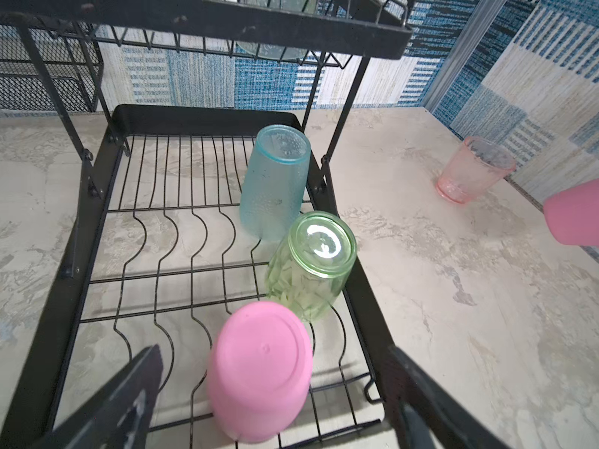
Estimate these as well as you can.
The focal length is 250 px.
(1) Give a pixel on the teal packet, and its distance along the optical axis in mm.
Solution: There isn't a teal packet in this view.
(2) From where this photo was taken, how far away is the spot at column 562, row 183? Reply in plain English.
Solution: Looks like 564 mm.
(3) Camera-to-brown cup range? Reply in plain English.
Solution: I don't see any brown cup in this image.
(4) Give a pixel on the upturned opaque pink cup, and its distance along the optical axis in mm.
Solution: column 260, row 369, 144 mm
